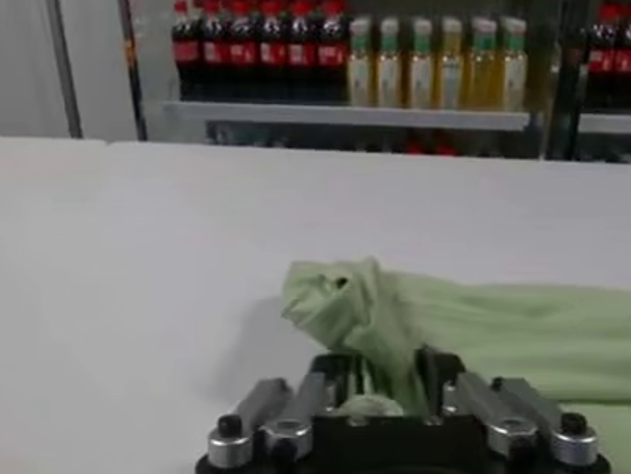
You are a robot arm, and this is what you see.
Q1. How far is point column 233, row 57 from me, looking through this camera?
A1. 1.252 meters

Q2. Verify: point column 501, row 251 has smaller depth from the camera than point column 164, row 438.
A2. no

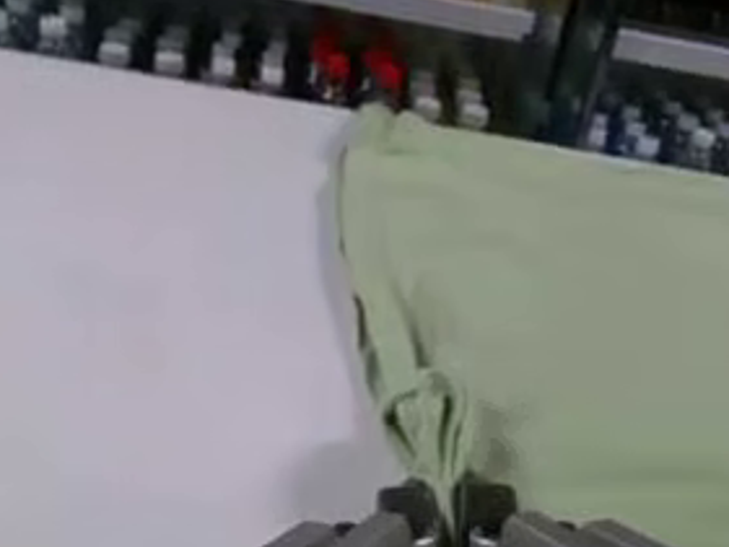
Q3. How far is point column 47, row 232 from me, looking through this camera?
A3. 0.334 meters

Q4. Verify: point column 579, row 444 has smaller depth from the camera than point column 437, row 242.
A4. yes

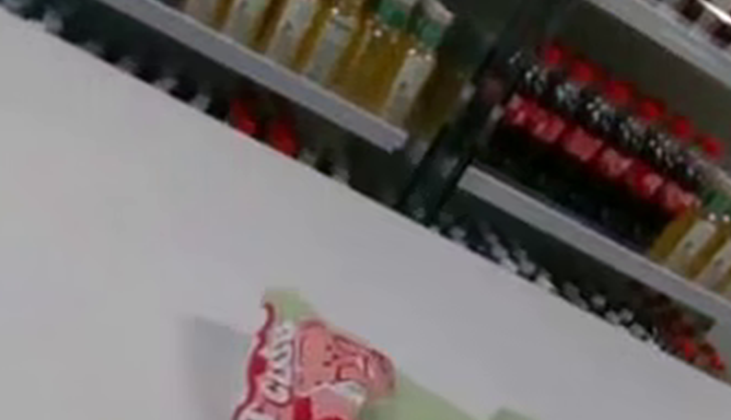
Q5. How far is point column 82, row 359 from me, looking through this camera?
A5. 0.252 meters

Q6. Verify: point column 25, row 156 has smaller depth from the camera than point column 79, row 57.
A6. yes

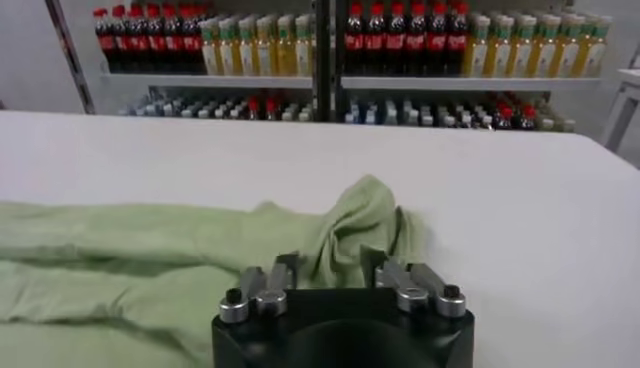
Q7. How far is point column 546, row 193 from me, looking through this camera?
A7. 0.369 meters

Q8. Verify: point column 504, row 176 has smaller depth from the camera than point column 411, row 24.
A8. yes

